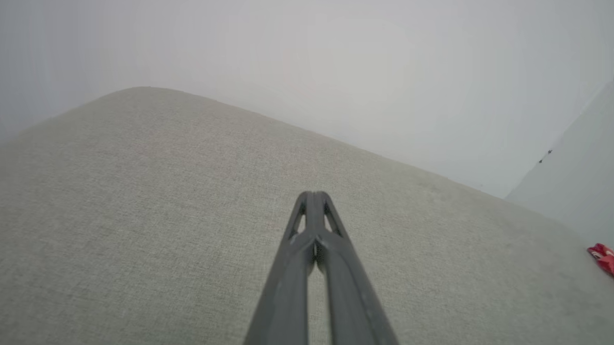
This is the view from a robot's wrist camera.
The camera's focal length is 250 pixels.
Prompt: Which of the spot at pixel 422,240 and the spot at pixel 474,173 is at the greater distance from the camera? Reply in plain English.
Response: Farther: the spot at pixel 474,173

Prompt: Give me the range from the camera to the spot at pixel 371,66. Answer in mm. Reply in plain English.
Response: It's 567 millimeters away.

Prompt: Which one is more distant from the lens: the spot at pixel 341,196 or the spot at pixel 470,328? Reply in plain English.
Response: I'd go with the spot at pixel 341,196.

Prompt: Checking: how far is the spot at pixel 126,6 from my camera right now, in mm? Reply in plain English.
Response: Around 516 millimeters.

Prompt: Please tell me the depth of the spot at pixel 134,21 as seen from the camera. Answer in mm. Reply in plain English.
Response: Maybe 531 millimeters.

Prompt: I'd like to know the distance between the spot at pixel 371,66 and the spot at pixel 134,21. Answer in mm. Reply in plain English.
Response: Estimated: 530 millimeters.

